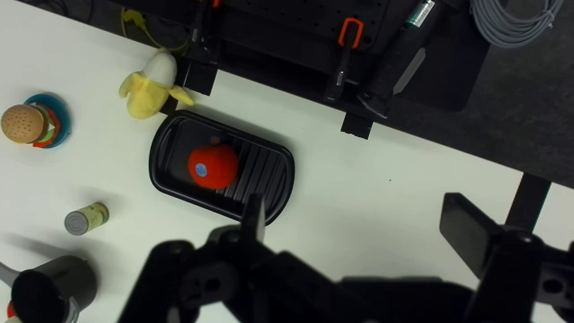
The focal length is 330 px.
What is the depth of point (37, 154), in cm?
61.2
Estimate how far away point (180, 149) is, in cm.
59.0
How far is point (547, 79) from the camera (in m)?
1.270
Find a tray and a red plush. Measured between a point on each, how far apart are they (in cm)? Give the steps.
Tray: pixel (263, 169), depth: about 58.3 cm
Red plush: pixel (217, 166), depth: about 52.3 cm
Difference across the image: about 6.9 cm
Depth difference = 58.3 - 52.3 = 6.0 cm
Total distance = sqrt(difference across the image^2 + depth difference^2) = sqrt(6.9^2 + 6.0^2) = 9.1 cm
